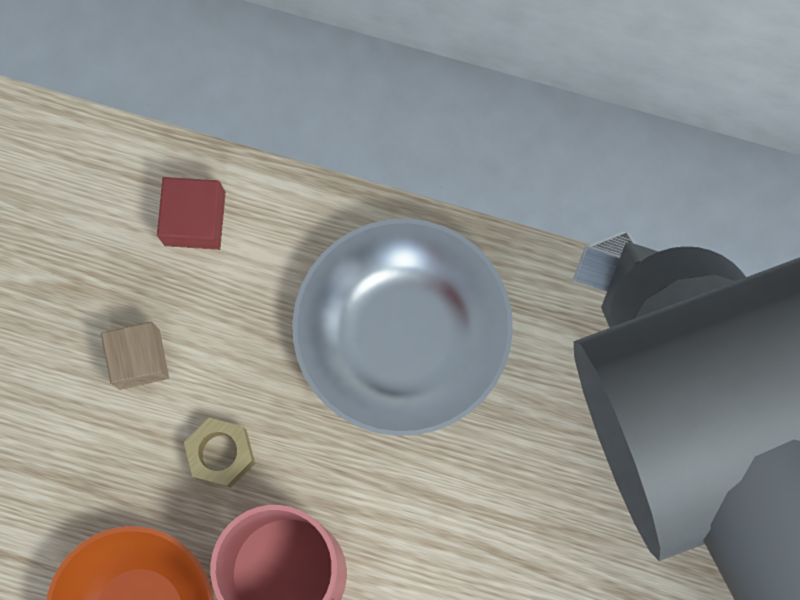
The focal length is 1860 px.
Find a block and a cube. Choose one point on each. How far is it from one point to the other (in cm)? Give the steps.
Block: at (191, 213), depth ≈ 118.0 cm
Cube: at (134, 355), depth ≈ 116.6 cm
Difference in the image plane ≈ 9.6 cm
Depth difference = 118.0 - 116.6 = 1.4 cm
Total distance = √(difference in the image plane² + depth difference²) = √(9.6² + 1.4²) = 9.7 cm
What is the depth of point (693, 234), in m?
2.02
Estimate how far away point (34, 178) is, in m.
1.22
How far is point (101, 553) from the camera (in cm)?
115.7
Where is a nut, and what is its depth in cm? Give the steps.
Location: (202, 439)
Opposite edges: (194, 477), (244, 428)
Size in pixels = √((244 - 194)² + (477 - 428)²) = 70 px
Real size ≈ 4.4 cm
Depth = focal length × real size / size in pixels = 1860 × 4.4 / 70 = 116.9 cm
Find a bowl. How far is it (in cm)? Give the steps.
Location: (402, 327)
Opposite edges: (293, 327), (512, 327)
Size in pixels = 512 - 293 = 219 px
Real size ≈ 13.7 cm
Depth = focal length × real size / size in pixels = 1860 × 13.7 / 219 = 116.4 cm
